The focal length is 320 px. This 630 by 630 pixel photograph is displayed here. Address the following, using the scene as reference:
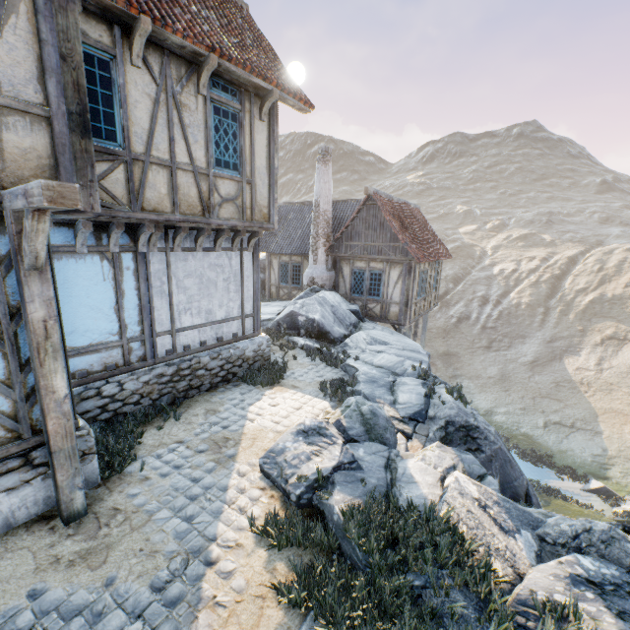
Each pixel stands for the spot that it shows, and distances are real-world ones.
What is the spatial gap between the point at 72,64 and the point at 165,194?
2313 mm

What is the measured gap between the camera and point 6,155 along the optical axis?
3.37 metres

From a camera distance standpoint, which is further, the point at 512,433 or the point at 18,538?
the point at 512,433

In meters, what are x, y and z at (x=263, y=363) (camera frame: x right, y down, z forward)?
(-1.52, 1.43, 9.25)

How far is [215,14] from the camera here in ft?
22.7

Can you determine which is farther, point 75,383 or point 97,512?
point 75,383

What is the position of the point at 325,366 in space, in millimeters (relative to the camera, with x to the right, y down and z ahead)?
(317, 1584, 9656)

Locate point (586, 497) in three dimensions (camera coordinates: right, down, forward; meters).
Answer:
(14.92, 10.04, 17.33)

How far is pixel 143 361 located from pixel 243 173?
4.67 m

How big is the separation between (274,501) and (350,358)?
5.75 metres

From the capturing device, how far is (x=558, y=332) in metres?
32.6

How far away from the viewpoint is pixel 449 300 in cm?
3997

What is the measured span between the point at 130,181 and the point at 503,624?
7.59m

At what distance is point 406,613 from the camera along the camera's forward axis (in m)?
3.06

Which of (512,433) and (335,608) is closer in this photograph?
(335,608)

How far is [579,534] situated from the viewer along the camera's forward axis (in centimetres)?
393

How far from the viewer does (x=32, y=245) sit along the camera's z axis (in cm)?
320

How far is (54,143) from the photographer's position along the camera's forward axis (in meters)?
3.64

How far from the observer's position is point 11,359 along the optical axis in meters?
3.79

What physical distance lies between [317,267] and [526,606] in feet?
45.6

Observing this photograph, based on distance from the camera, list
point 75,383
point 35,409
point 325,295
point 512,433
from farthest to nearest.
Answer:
point 512,433 > point 325,295 > point 75,383 > point 35,409

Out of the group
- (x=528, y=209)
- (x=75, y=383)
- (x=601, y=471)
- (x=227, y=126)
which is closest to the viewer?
(x=75, y=383)

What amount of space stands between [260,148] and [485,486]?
8.00 meters
